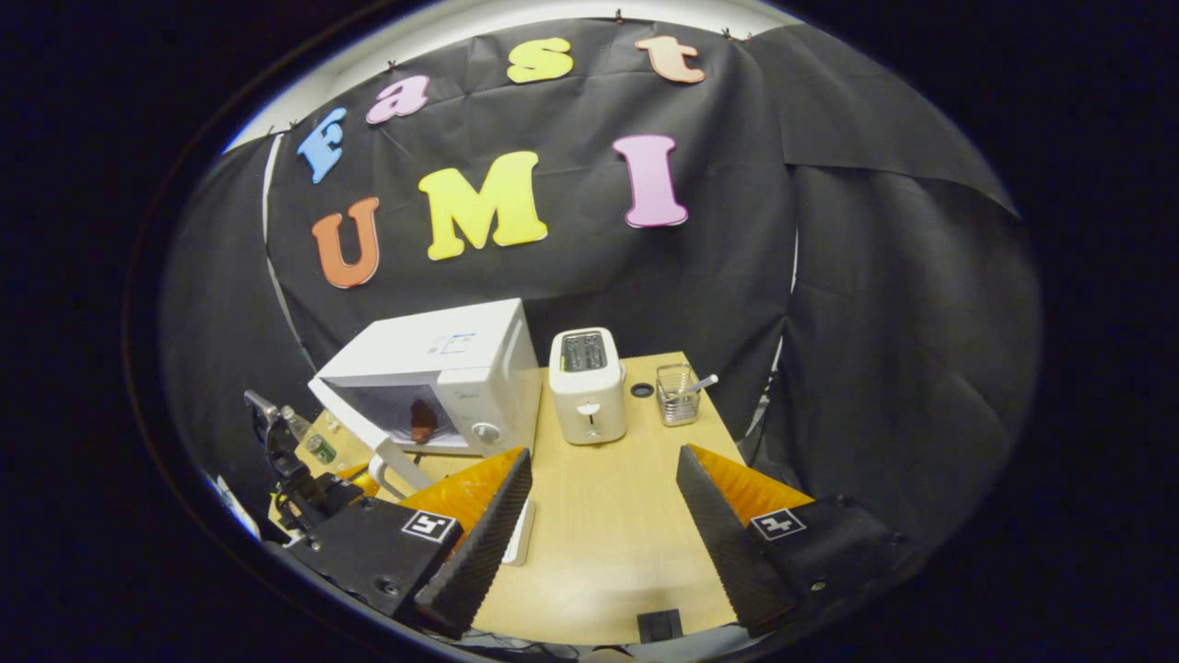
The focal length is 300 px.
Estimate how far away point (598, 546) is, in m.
0.344
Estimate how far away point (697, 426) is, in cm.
56.8
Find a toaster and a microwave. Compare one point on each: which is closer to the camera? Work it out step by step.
Toaster: pixel (586, 386), depth ≈ 49.4 cm
Microwave: pixel (461, 354), depth ≈ 43.7 cm
Compare the depths: 43.7 < 49.4
Answer: microwave
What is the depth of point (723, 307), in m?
0.877
